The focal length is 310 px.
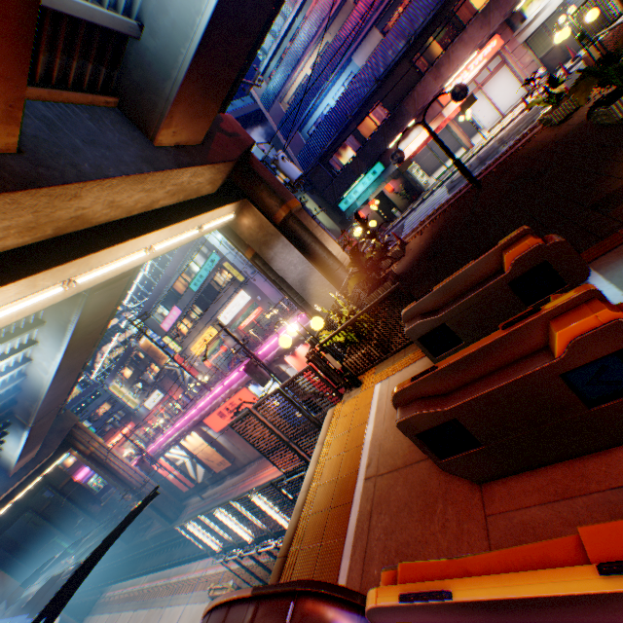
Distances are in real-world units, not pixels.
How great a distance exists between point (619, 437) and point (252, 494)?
34.9 feet

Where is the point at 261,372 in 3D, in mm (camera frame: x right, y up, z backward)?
(-2882, -3497, -17906)

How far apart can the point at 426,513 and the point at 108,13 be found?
32.8ft

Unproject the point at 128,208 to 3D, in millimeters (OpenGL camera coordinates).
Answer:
(-4595, 2572, -7801)

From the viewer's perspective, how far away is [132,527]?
3981cm

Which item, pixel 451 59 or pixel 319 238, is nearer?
pixel 319 238

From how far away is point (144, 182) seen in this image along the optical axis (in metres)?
7.50

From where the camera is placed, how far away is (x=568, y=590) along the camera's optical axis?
1182 mm

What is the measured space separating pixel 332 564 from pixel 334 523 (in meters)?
0.53

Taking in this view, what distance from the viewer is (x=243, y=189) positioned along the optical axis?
12969 mm

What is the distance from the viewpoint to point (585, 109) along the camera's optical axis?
8.98m

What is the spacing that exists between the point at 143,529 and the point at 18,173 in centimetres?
4782

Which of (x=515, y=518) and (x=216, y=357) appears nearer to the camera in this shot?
(x=515, y=518)

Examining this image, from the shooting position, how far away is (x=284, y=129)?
25.1 meters

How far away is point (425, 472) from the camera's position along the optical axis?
3.75m

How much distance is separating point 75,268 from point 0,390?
46.7 feet

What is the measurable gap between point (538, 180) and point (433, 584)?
9.21 meters

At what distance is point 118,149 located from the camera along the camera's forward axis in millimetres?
7125

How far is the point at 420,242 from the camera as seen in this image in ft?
40.1

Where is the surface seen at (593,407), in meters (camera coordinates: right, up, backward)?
(2.18, -0.74, -2.41)

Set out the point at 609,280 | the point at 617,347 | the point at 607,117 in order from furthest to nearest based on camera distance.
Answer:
the point at 607,117, the point at 609,280, the point at 617,347

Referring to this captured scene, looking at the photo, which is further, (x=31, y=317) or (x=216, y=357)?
(x=216, y=357)

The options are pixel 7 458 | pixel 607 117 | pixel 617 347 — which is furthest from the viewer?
pixel 7 458
